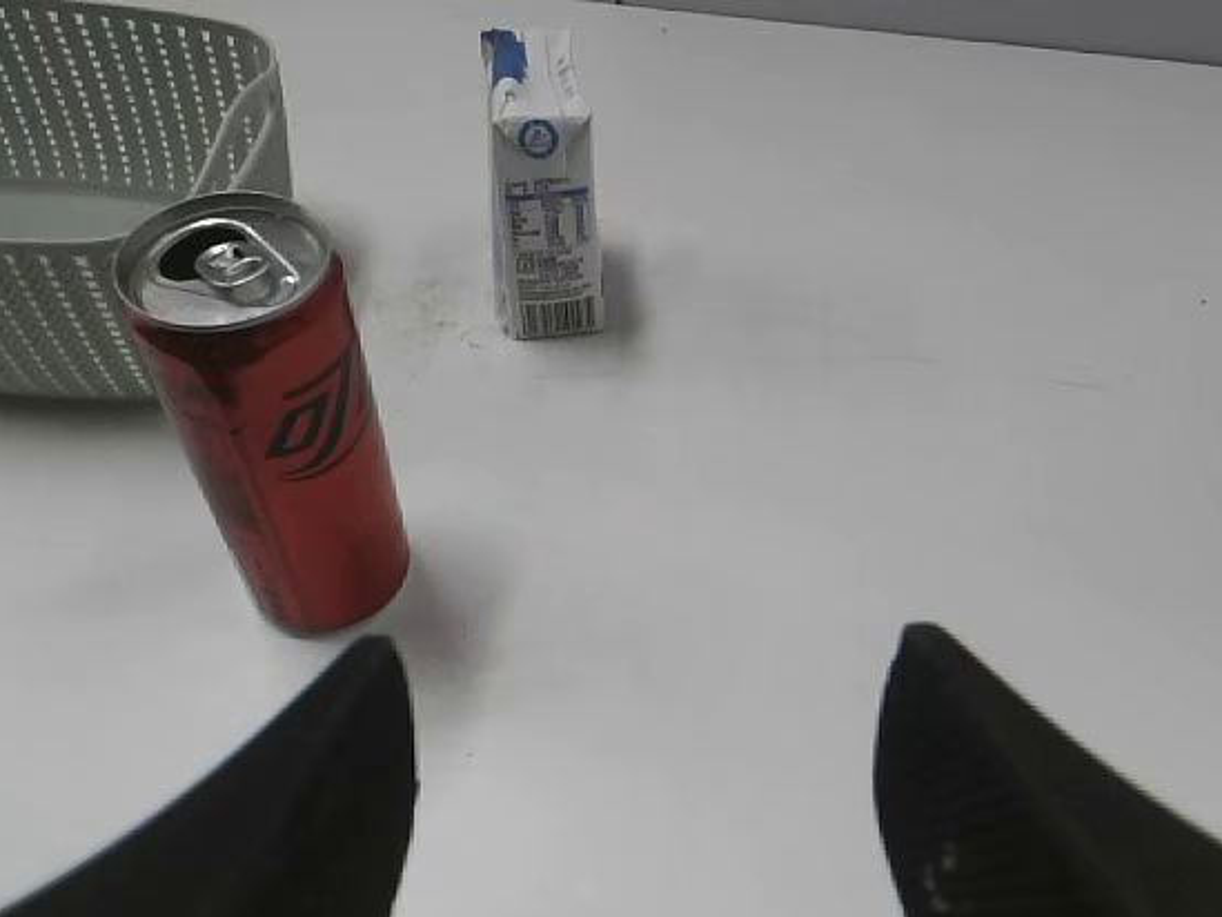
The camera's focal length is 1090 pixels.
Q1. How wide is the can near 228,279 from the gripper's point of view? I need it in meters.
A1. Approximately 0.052 meters.

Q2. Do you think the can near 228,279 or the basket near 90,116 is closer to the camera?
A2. That would be the can.

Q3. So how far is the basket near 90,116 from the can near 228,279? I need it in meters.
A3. Roughly 0.286 meters.

